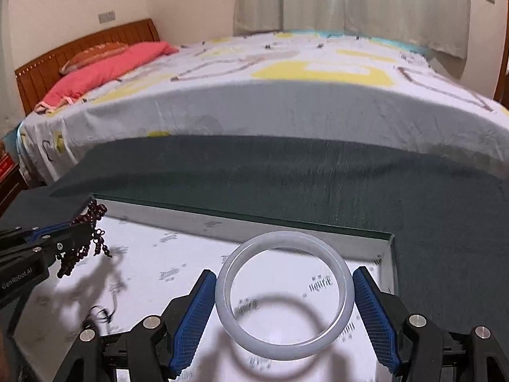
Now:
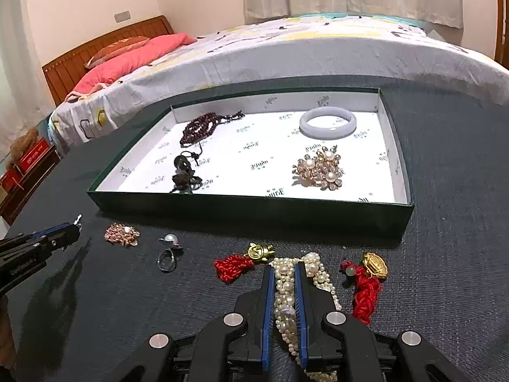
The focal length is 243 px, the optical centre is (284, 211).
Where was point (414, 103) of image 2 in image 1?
[430, 214]
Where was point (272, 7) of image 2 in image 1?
[263, 20]
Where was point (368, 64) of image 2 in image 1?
[370, 127]
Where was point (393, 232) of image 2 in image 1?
out of view
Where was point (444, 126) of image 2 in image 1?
[467, 276]
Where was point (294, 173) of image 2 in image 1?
out of view
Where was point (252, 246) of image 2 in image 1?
out of view
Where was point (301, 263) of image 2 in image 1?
out of view
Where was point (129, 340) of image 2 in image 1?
out of view
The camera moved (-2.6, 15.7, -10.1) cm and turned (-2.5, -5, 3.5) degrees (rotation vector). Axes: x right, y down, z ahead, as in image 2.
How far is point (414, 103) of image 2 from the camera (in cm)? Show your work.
Same point in image 1: (430, 214)
Lens distortion: too large to triangulate
Estimated depth ≈ 32.4 cm
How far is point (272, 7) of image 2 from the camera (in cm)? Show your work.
Same point in image 1: (263, 20)
Lens distortion: too large to triangulate
Estimated depth ≈ 134.8 cm
